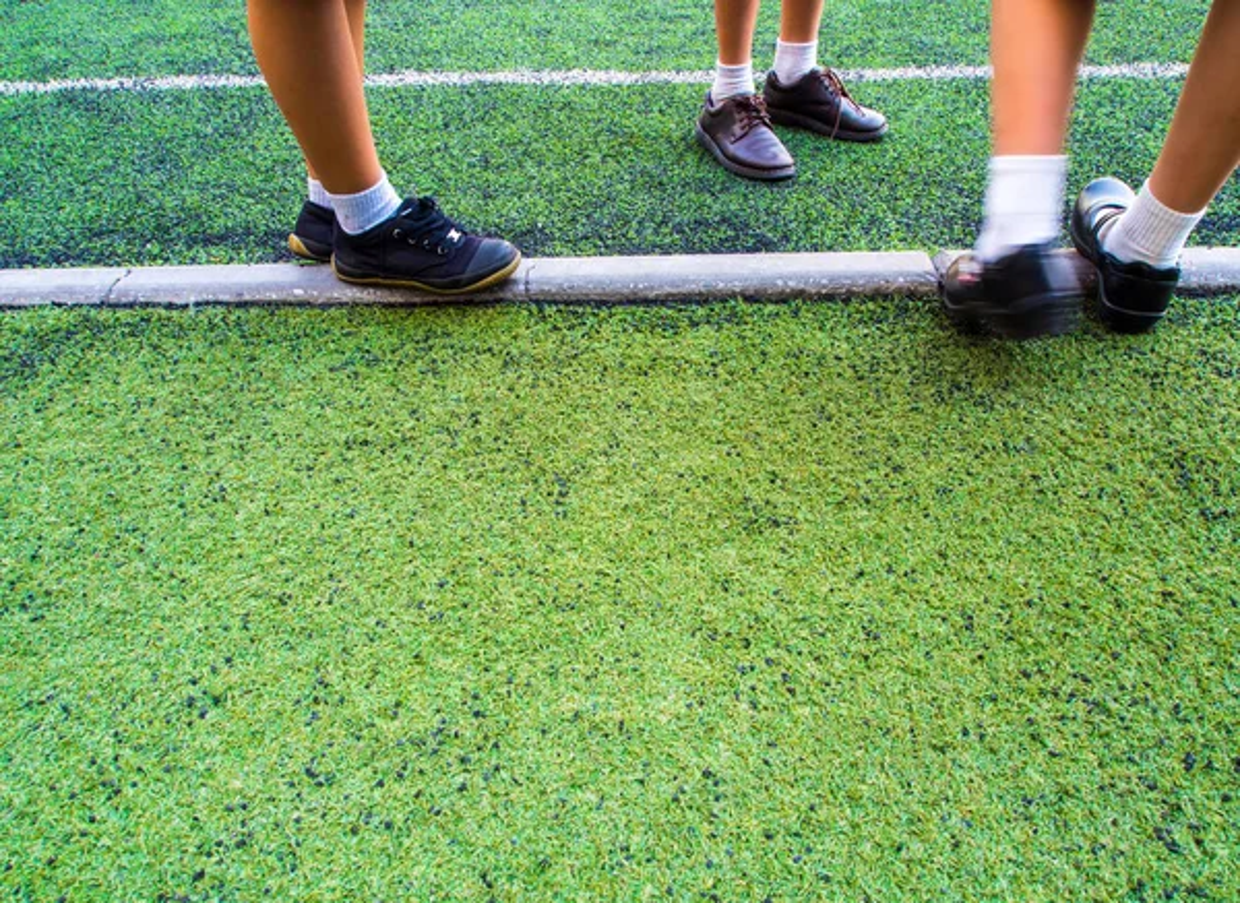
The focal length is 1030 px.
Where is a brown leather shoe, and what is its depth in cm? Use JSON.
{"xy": [821, 106], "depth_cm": 161.8}
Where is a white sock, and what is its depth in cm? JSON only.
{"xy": [1021, 203], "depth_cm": 104.4}
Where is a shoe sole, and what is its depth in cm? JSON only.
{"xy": [426, 286], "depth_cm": 133.1}
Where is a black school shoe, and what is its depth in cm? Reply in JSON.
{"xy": [422, 253], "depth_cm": 132.1}
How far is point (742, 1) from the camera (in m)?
1.491
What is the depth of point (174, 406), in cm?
120.2
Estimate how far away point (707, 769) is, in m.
0.890
